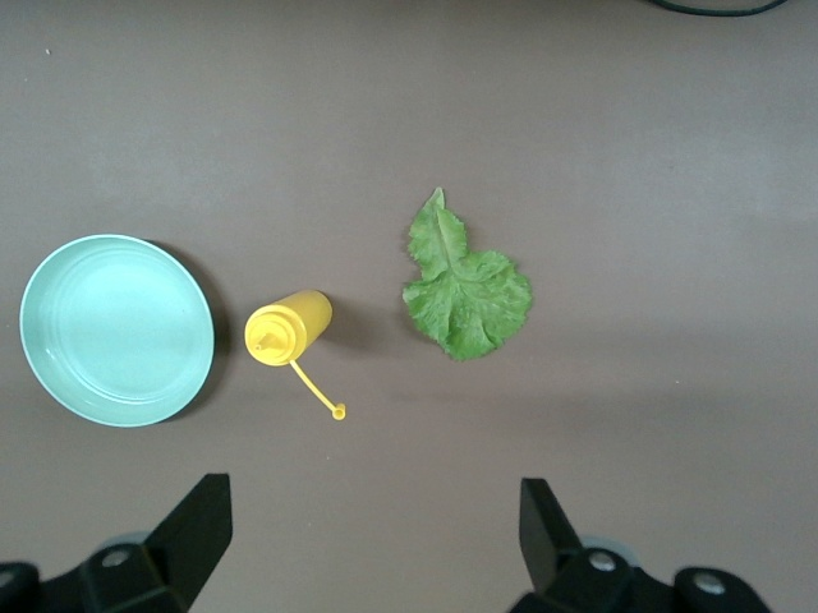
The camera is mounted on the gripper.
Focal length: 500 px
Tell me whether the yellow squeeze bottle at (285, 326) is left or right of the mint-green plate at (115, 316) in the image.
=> right
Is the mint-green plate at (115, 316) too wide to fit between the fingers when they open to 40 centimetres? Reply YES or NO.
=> NO
